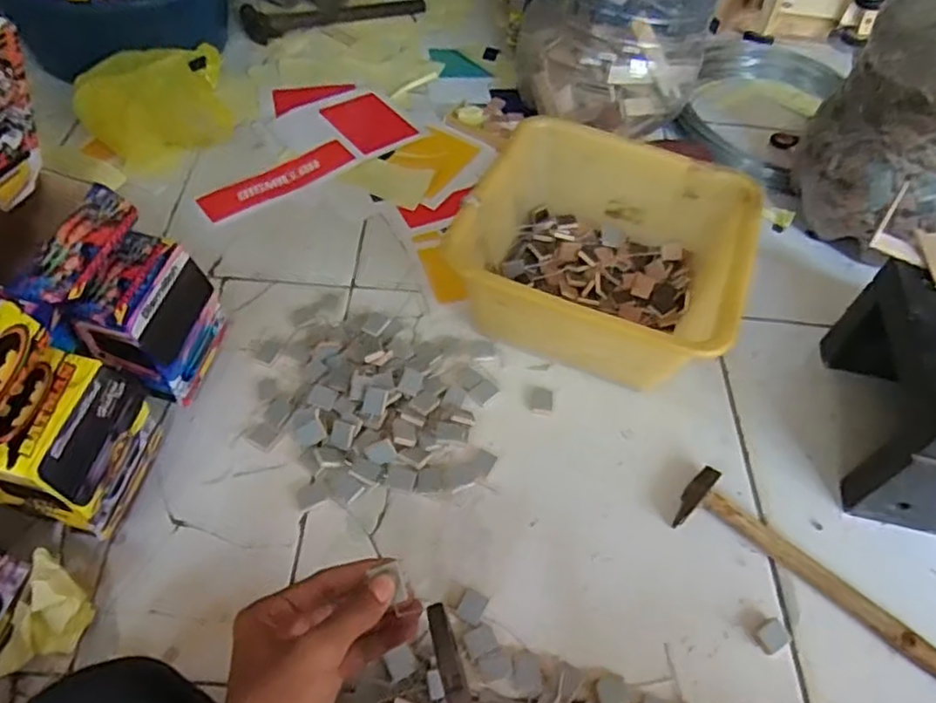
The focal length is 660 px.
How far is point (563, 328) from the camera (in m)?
0.633
